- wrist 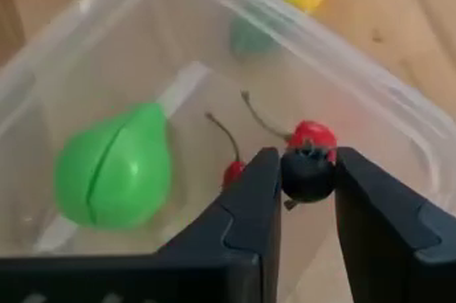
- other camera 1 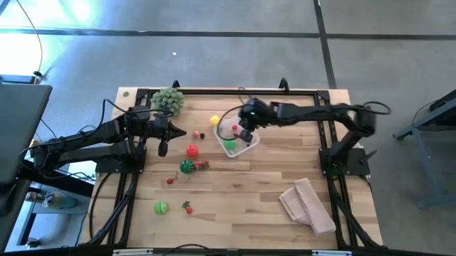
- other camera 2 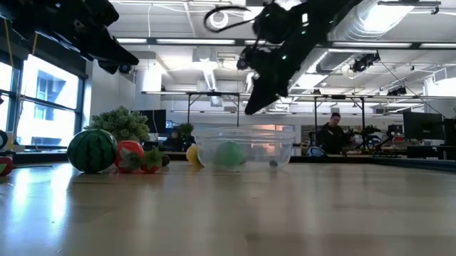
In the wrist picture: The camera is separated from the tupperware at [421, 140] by 0.239m.
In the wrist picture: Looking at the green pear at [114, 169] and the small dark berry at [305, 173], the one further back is the green pear.
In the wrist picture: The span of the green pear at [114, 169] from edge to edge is 0.050m.
